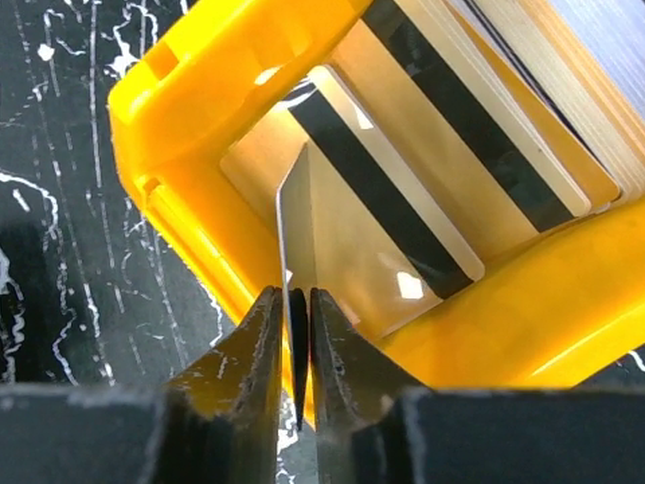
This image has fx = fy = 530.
Q1. Given the point at column 551, row 331 and the point at column 45, row 196, return the one closer to the camera. Return JSON.
A1. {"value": "point at column 551, row 331"}

Q2. How far into the scene is the point at column 419, row 77, counting from the camera? I need it in inches. No need to be exact. Return JSON.
A2. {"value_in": 6}

Q3. Camera distance of the point at column 191, row 23? I need it in inches. No need to be exact. Return JSON.
A3. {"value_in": 5}

Q4. Distance from camera: which is greater, the point at column 384, row 136 or the point at column 110, row 362? Return JSON.
A4. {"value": "point at column 110, row 362"}

Q5. If I drew a straight line from the point at column 191, row 23 to the point at column 551, row 331, how long would it be? I need it in inches. No need to be exact. Return JSON.
A5. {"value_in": 4}

Q6. depth of the point at column 530, row 131
I need it in inches. No need to be exact. Return JSON.
A6. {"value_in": 6}

